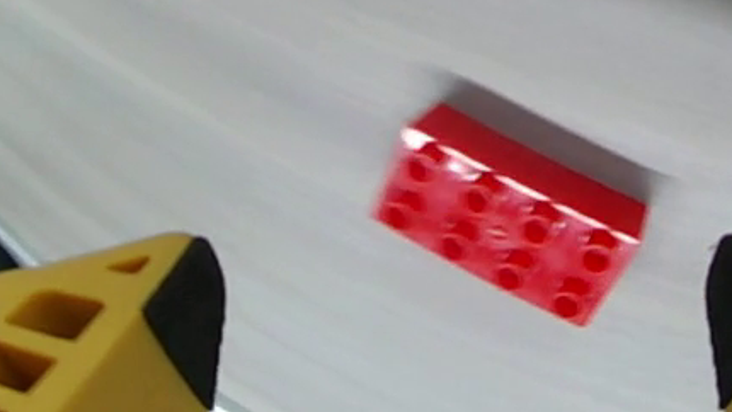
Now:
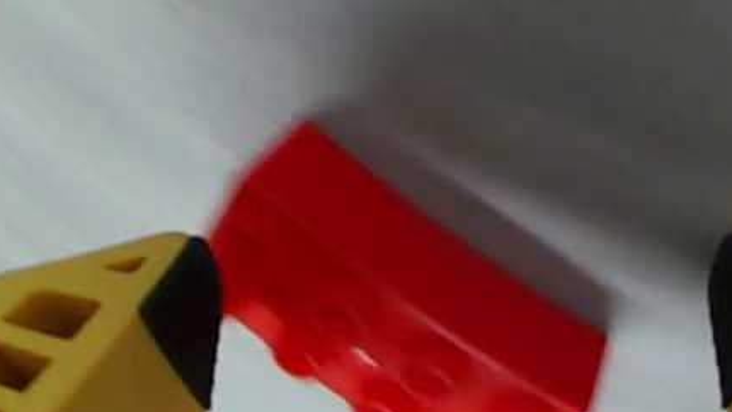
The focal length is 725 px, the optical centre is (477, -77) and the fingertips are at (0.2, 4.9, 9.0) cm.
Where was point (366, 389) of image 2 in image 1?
[500, 260]
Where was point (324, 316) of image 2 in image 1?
[467, 218]
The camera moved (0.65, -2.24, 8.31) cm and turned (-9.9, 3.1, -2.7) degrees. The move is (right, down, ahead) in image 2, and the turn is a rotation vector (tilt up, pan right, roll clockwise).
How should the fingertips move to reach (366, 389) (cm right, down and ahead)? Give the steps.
Same point in image 1: (500, 260)
Lens distortion: too large to triangulate
Depth by eye ≈ 9.2 cm
Right of the camera ≈ -1.7 cm
Down from the camera ≈ 7.2 cm
From the fingertips = (right, down, depth) − fingertips = (-1.7, 7.2, 9.2) − (0.2, 4.9, 9.0) = (-1.9, 2.3, 0.2) cm
Is that point where the fingertips would close? no
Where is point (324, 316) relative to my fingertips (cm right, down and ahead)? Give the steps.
Same point in image 1: (467, 218)
Lens distortion: too large to triangulate
Depth by eye ≈ 9.2 cm
Right of the camera ≈ -2.3 cm
Down from the camera ≈ 5.8 cm
From the fingertips = (right, down, depth) − fingertips = (-2.3, 5.8, 9.2) − (0.2, 4.9, 9.0) = (-2.5, 0.9, 0.2) cm
Is that point where the fingertips would close? maybe
